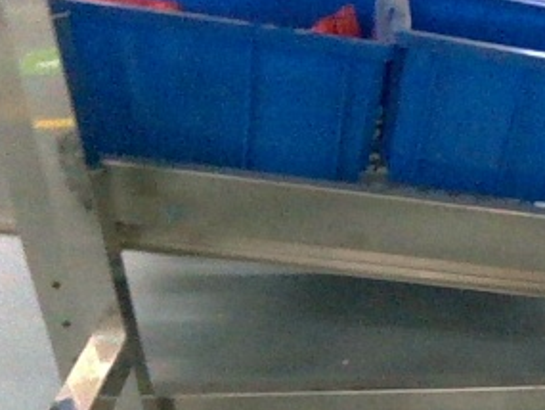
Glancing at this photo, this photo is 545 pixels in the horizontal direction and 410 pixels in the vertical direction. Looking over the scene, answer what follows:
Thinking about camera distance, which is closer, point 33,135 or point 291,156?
point 33,135

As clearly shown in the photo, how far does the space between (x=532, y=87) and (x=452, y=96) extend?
88 millimetres

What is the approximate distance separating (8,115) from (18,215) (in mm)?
104

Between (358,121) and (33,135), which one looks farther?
(358,121)

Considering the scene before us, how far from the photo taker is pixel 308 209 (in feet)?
2.806

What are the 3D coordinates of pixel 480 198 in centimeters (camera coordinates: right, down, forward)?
(23.9, -0.8, 86.5)

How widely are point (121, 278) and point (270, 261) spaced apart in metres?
0.174

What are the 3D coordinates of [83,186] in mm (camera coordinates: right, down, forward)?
(-167, -14, 729)

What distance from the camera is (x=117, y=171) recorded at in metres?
0.859

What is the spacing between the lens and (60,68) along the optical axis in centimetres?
68.9

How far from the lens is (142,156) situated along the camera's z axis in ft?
2.949

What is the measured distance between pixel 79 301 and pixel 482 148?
46.0 centimetres

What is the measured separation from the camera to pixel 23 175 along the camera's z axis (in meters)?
0.723

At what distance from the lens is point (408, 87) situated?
2.721 ft

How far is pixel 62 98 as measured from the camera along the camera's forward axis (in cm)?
70.0

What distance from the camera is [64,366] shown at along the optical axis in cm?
86.9

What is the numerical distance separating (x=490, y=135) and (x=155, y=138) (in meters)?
0.371

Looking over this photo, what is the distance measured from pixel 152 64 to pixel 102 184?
15.2cm

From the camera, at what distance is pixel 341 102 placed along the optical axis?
845 mm

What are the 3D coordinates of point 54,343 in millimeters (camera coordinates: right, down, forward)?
(-224, 147, 831)

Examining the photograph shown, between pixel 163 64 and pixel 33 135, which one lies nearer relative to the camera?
pixel 33 135
